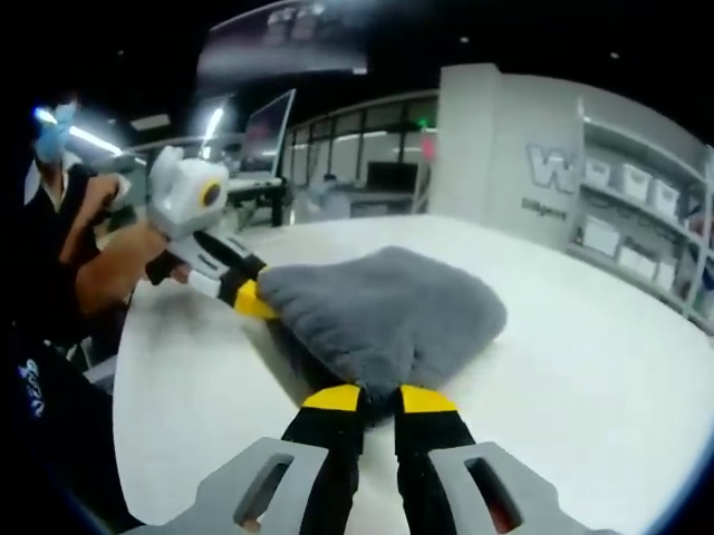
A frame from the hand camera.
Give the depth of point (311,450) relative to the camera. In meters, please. 0.06
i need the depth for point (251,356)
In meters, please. 0.19
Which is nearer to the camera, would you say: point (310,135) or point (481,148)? point (481,148)
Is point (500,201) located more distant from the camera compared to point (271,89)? No
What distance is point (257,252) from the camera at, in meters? 0.43
